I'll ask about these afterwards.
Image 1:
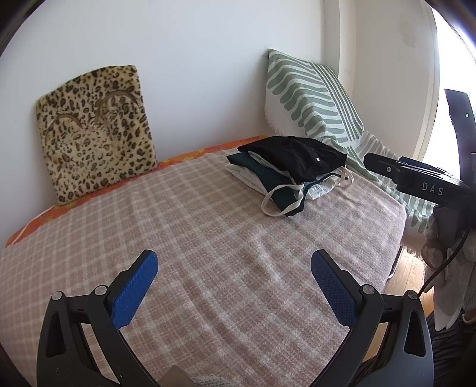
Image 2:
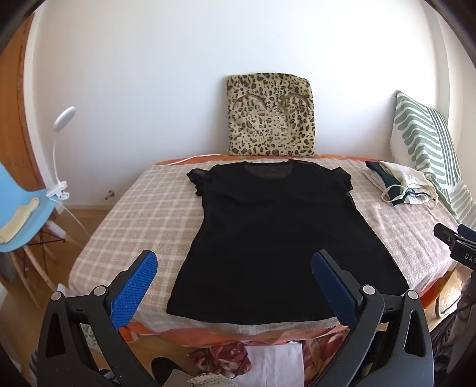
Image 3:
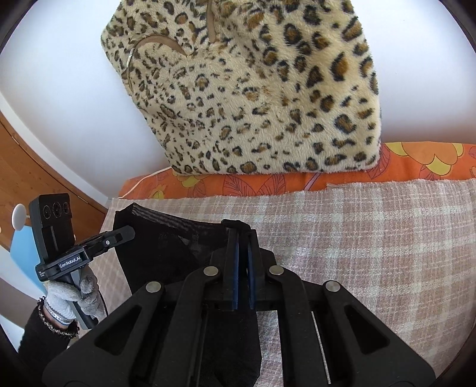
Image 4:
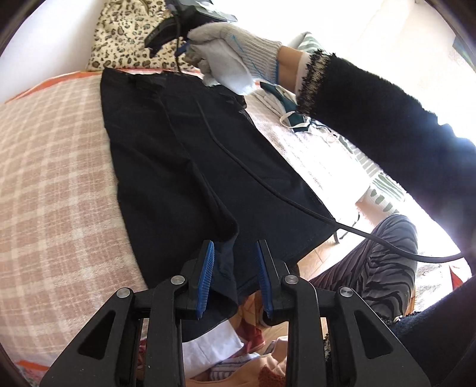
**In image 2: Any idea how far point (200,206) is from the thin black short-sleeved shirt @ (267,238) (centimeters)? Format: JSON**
{"value_cm": 19.7}

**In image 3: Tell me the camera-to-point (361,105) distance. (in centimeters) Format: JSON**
{"value_cm": 13.4}

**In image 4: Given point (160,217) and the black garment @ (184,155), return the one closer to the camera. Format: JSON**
{"value": "point (160,217)"}

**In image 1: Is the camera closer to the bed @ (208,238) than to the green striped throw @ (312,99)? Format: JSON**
{"value": true}

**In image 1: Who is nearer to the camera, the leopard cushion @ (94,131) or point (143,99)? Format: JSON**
{"value": "leopard cushion @ (94,131)"}

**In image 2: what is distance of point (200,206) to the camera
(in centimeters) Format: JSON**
{"value_cm": 46.3}

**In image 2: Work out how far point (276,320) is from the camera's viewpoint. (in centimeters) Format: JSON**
{"value_cm": 21.8}

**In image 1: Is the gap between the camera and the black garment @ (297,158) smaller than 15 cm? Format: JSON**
{"value": false}

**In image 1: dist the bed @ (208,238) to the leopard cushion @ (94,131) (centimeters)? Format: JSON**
{"value_cm": 44.5}

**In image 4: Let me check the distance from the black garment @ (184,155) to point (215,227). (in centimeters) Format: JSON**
{"value_cm": 11.5}

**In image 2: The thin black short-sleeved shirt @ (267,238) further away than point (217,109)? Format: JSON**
{"value": false}

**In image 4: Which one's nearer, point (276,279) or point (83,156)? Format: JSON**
{"value": "point (276,279)"}

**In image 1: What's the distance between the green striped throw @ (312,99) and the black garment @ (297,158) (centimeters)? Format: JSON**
{"value_cm": 45.7}

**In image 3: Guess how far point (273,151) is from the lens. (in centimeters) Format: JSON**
{"value_cm": 21.8}

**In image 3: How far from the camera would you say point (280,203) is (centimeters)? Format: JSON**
{"value_cm": 21.7}

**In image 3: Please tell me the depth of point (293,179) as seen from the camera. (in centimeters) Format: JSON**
{"value_cm": 22.8}

